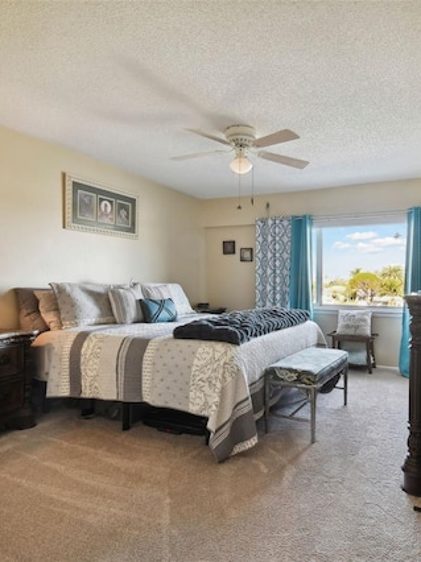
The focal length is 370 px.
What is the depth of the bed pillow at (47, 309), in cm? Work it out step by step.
Edges: (43, 289), (54, 330)
Real size: about 37.5 cm
Apparent size = sqrt((54 - 43)^2 + (330 - 289)^2) = 42 px
Distance from the camera = focal length * real size / apparent size = 370 * 37.5 / 42 = 330.4 cm
